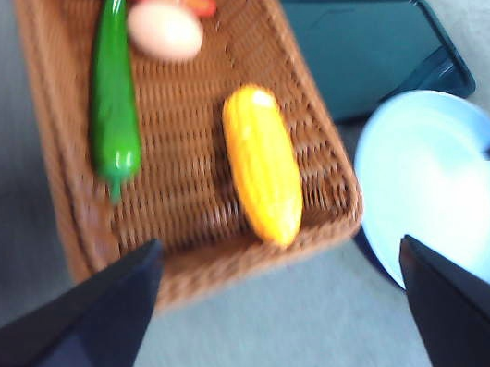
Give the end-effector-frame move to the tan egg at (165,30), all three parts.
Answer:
Left: 9.2 cm, then up: 4.1 cm, then forward: 23.4 cm
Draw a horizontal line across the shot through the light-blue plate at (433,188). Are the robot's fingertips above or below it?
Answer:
Below
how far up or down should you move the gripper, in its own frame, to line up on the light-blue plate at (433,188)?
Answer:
Down: 12.0 cm
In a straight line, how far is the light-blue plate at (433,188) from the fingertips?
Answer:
34.7 cm
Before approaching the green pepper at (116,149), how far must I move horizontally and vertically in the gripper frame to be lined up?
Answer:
Left: 10.9 cm, then down: 2.6 cm
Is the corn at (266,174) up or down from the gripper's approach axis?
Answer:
Down
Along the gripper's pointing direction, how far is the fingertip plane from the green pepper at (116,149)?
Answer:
15.0 cm
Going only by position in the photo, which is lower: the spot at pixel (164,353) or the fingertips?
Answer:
The spot at pixel (164,353)
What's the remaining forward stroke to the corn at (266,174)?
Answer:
14.5 cm
